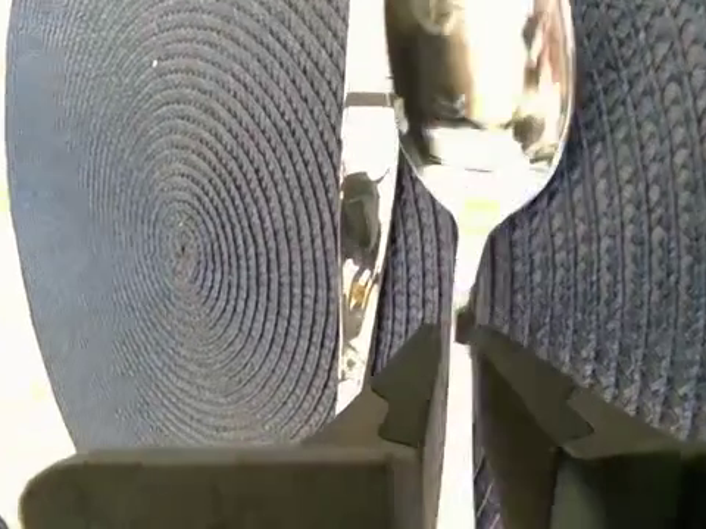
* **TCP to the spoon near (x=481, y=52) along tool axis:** 0.5 inches.
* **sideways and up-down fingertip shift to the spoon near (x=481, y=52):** 0.1 inches right, then 2.5 inches up.
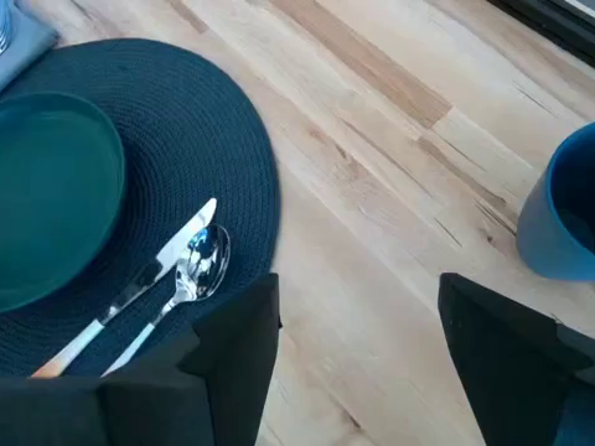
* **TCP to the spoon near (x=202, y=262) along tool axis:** 6.7 inches.
